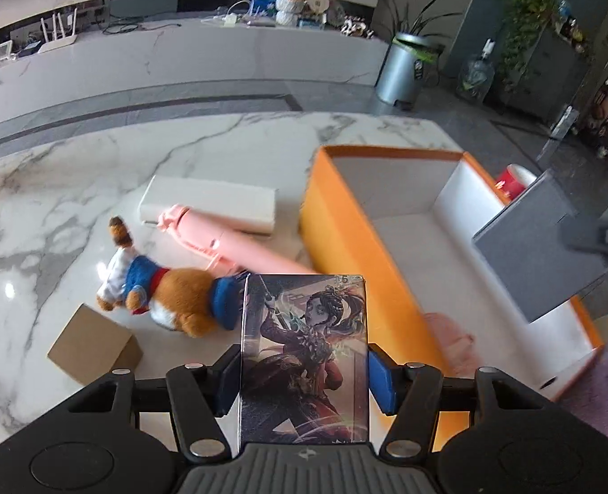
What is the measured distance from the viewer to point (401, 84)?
1619 millimetres

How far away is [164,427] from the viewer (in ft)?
0.730

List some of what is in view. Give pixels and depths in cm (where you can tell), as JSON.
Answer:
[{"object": "card box", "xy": [306, 352], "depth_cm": 12.7}, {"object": "black box", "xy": [529, 244]}, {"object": "pink folded umbrella", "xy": [225, 244], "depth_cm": 31.0}, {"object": "white box", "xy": [212, 200], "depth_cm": 35.2}, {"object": "plush dog", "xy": [162, 289], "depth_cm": 24.4}, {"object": "orange storage box", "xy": [350, 223], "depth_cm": 26.9}]

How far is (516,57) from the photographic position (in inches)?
74.37

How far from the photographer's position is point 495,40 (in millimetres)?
1892

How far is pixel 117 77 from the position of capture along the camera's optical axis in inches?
49.49

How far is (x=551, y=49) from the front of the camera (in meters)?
1.778

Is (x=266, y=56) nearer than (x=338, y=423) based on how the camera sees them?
No

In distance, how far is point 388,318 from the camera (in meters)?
0.235

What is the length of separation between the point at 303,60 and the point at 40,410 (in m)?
1.798

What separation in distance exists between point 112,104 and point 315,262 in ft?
4.659

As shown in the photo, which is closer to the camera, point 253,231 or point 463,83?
point 253,231

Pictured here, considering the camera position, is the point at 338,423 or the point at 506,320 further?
the point at 506,320

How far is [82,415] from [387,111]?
1830 millimetres

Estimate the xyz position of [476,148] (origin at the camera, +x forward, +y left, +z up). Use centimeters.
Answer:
(165.0, -96.2, 57.0)

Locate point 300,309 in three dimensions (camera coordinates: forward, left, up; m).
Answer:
(0.136, 0.001, -0.026)

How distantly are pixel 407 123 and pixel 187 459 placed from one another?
72.2 centimetres

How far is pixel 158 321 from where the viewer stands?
247 mm
